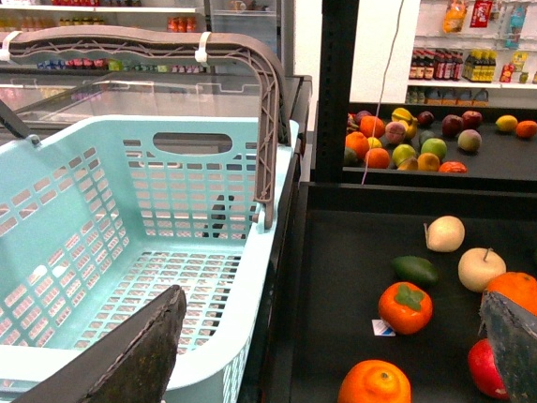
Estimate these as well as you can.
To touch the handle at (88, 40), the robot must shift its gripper 0.162 metres to the left, 0.049 metres up and 0.222 metres forward.
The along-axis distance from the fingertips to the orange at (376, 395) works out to 0.204 metres.
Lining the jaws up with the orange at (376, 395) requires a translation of 0.084 metres to the right and 0.334 metres down.
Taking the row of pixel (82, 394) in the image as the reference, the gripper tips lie above it.
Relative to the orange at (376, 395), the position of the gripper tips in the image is higher.
